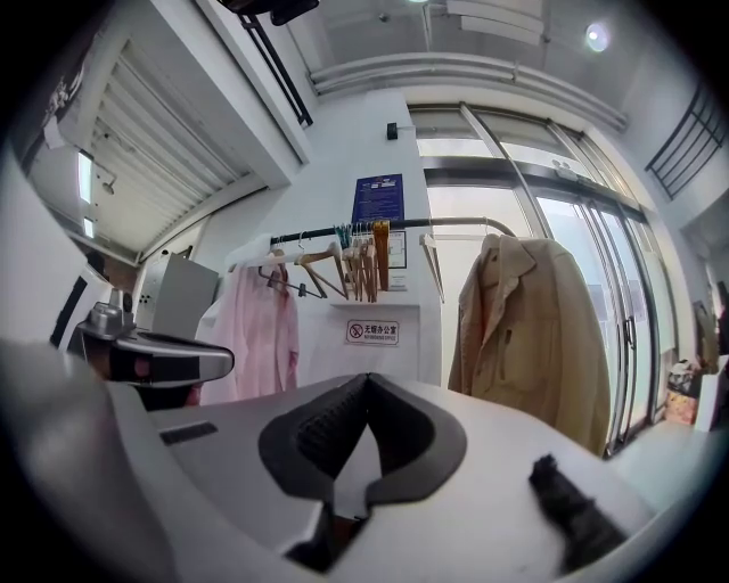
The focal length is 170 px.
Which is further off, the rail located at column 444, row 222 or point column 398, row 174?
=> point column 398, row 174
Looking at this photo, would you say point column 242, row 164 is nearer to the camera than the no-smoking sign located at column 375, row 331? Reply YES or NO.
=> NO
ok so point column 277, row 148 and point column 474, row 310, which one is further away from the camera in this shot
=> point column 277, row 148
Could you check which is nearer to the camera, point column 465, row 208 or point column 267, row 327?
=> point column 267, row 327
